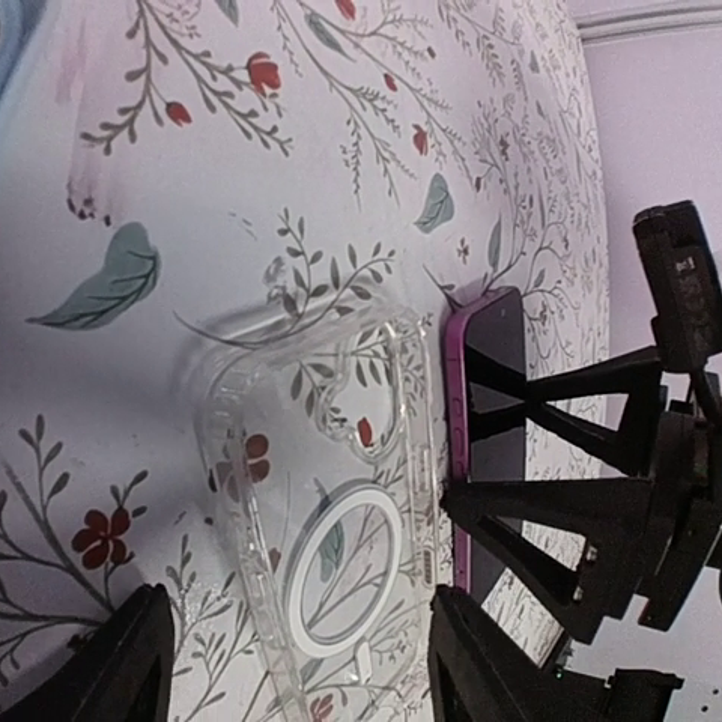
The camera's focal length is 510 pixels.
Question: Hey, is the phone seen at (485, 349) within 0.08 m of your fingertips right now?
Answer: No.

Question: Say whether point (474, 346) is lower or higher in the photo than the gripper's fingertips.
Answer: Higher.

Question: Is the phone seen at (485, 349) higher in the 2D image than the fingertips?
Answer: Yes.

